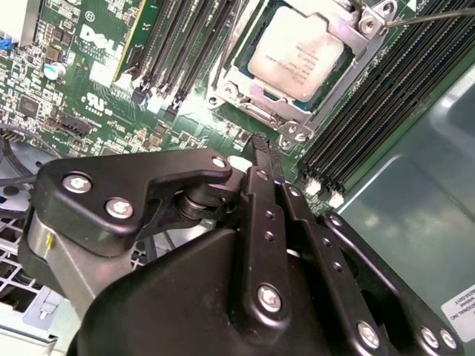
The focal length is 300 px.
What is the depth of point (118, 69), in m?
0.147
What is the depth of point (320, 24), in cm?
15.7
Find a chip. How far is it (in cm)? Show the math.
Location: (295, 55)
Edges: (262, 35), (328, 75)
Size in the image = √((328 − 262)² + (75 − 35)²) = 77 px
Actual size ≈ 4.4 cm
Distance from the camera = focal length × actual size ÷ size in the image = 300 × 4.4 ÷ 77 = 17.1 cm
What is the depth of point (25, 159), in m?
0.225
